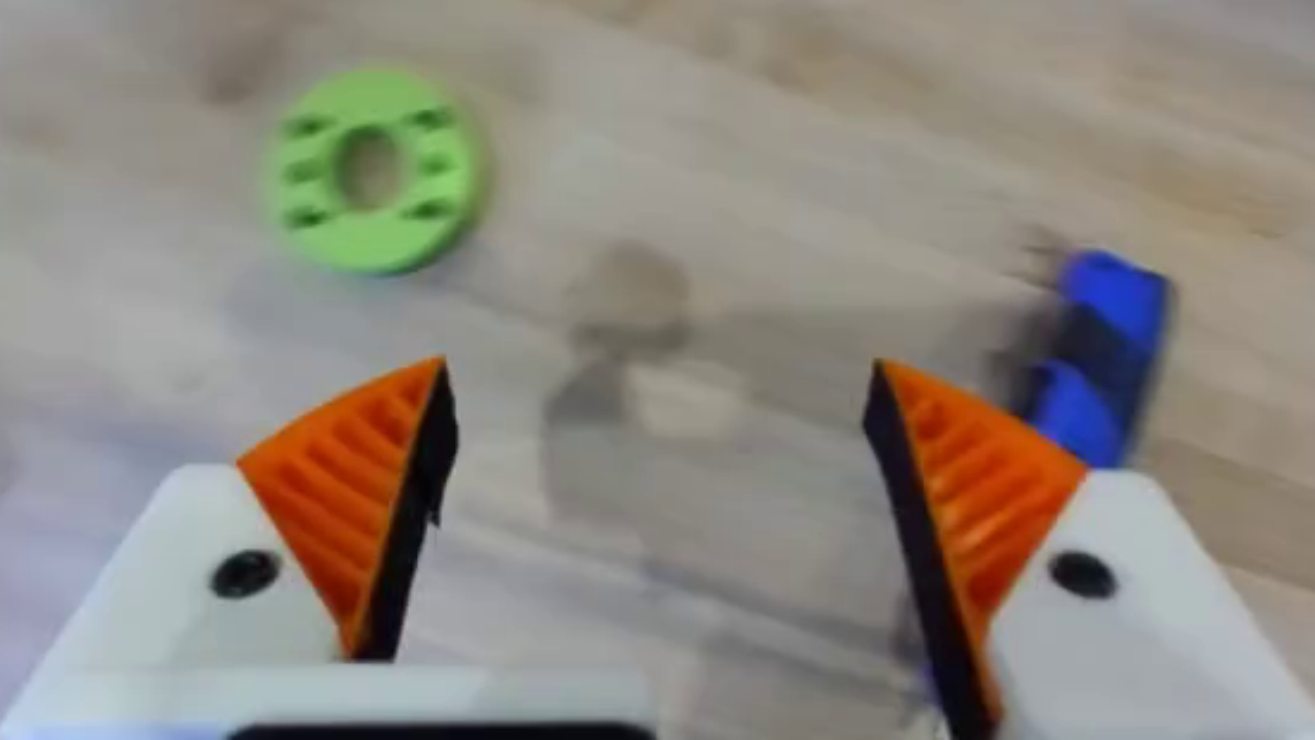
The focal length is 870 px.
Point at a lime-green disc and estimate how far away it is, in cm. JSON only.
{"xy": [363, 237], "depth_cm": 37.4}
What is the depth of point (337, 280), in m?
0.394
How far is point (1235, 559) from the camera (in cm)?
39.6
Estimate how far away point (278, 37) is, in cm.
39.4
